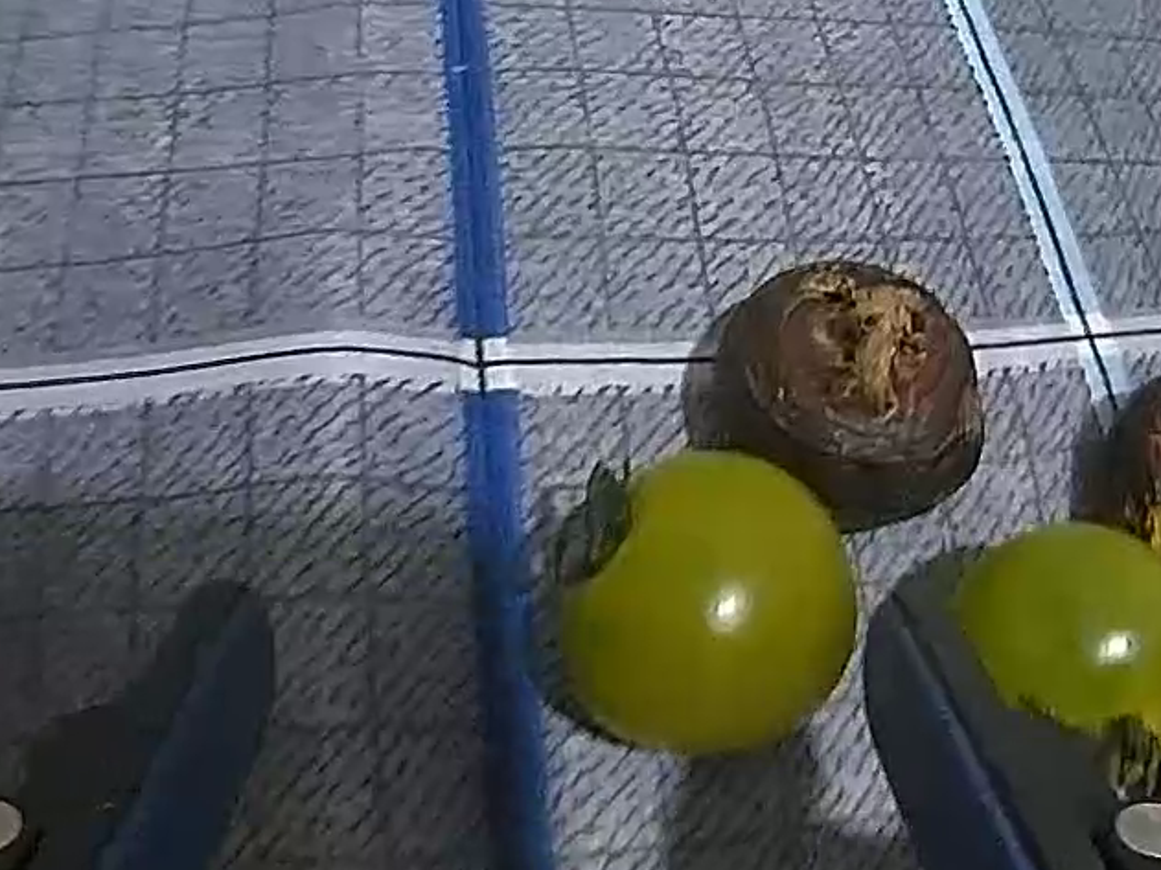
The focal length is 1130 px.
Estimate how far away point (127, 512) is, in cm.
14.8
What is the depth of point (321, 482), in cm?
15.2
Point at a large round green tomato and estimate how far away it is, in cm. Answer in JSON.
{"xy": [707, 633], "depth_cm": 11.9}
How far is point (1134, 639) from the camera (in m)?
0.121
